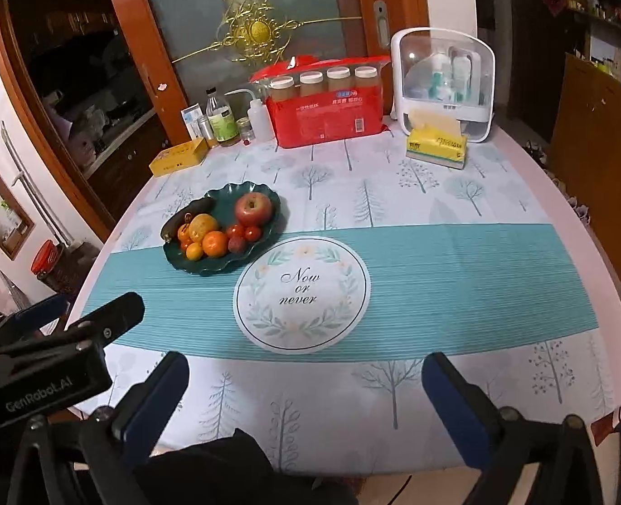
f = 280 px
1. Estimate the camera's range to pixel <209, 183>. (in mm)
660 mm.
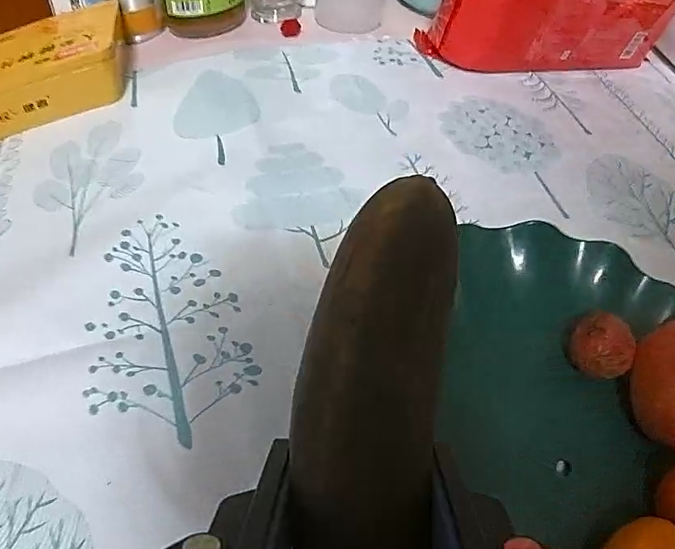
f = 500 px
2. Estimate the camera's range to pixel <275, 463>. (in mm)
104 mm.
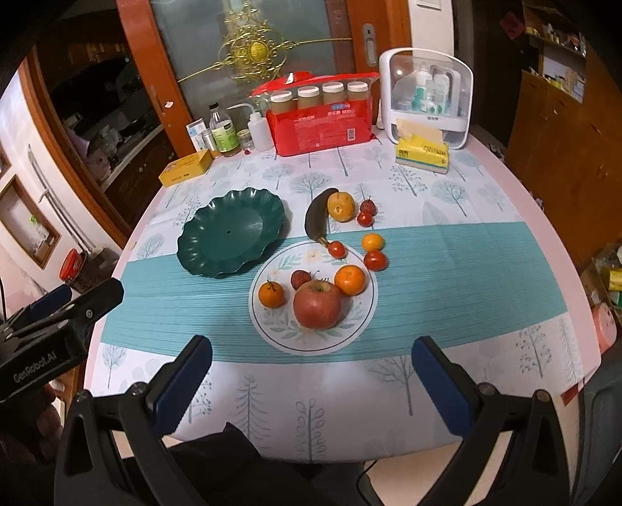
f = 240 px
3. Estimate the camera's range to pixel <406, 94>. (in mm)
492 mm.
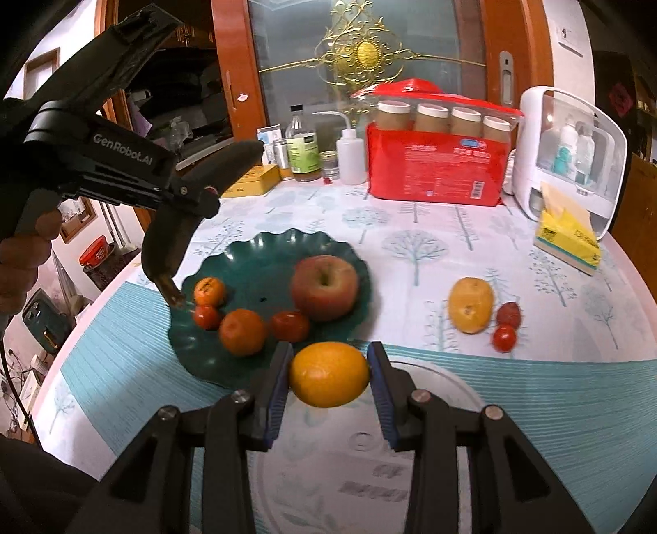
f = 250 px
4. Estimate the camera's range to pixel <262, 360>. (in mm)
227 mm.
